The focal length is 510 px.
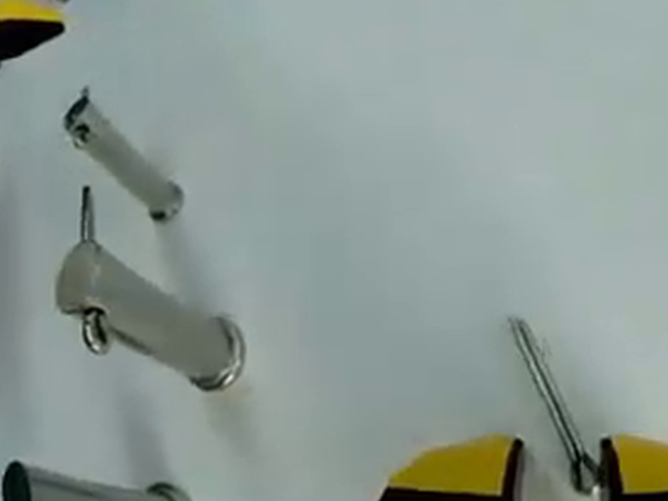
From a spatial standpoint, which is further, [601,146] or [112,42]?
[112,42]

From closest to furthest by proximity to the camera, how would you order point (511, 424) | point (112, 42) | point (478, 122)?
point (511, 424) < point (478, 122) < point (112, 42)

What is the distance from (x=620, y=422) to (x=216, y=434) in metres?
0.123

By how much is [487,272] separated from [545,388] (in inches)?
1.53

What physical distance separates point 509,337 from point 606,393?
0.101 ft

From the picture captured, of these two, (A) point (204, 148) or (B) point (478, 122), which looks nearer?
(B) point (478, 122)

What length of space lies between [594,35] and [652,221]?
0.088 metres

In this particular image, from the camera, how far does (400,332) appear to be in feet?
0.488

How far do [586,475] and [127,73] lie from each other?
0.319 meters

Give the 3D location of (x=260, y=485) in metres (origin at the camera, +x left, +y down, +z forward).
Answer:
(0.028, 0.070, 0.146)

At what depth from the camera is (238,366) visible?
165mm

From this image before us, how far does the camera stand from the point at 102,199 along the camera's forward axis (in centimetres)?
24.4

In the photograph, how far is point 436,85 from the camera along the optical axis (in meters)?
0.187

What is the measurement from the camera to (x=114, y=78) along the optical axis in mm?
304

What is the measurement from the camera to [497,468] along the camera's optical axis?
92 millimetres

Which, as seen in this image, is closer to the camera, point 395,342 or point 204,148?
point 395,342

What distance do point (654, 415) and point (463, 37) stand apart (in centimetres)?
16.2

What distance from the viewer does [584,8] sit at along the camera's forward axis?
0.179 meters

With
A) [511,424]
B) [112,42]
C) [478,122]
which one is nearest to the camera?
[511,424]

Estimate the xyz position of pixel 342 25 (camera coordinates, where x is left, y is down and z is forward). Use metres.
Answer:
(0.002, -0.105, 0.230)

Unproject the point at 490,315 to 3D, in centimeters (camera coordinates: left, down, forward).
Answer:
(-4.3, 1.9, 13.9)

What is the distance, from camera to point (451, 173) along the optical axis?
6.53 inches

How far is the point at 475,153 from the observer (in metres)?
0.166
